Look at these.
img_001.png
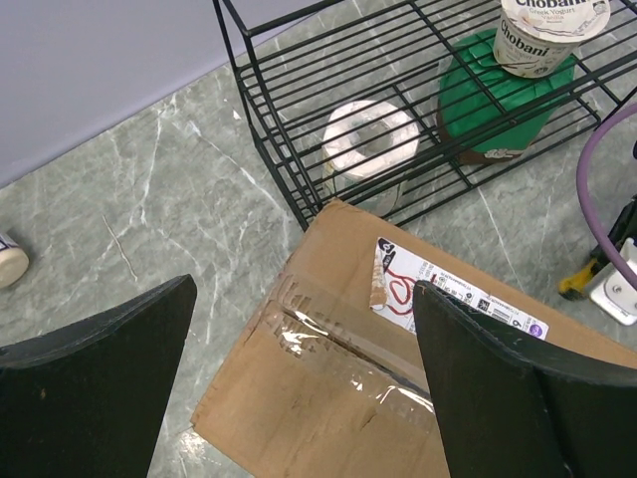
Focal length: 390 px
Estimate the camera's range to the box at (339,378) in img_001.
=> 0.244m
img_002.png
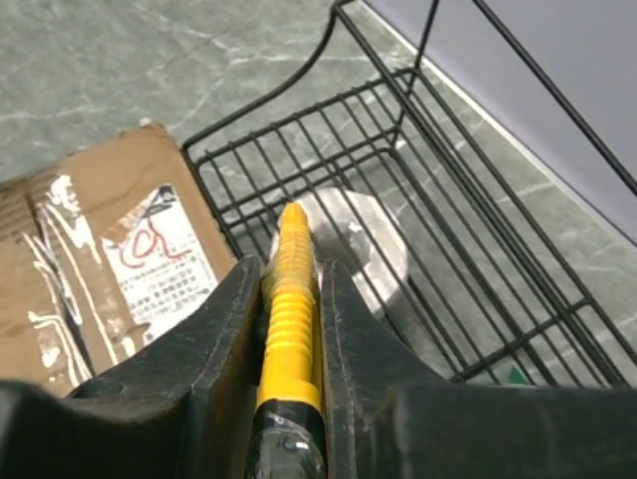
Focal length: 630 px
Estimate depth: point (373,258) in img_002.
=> 0.449m
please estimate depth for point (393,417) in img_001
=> 0.236m
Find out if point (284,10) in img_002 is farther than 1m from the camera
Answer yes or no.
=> No
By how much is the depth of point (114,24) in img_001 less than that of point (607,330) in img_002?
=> 0.097m
